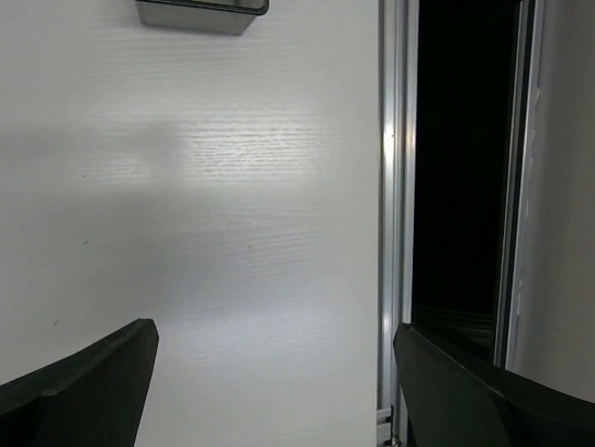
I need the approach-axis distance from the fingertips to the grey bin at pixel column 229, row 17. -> 22.1 centimetres
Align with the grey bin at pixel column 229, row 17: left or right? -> left
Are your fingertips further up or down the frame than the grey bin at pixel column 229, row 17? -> down
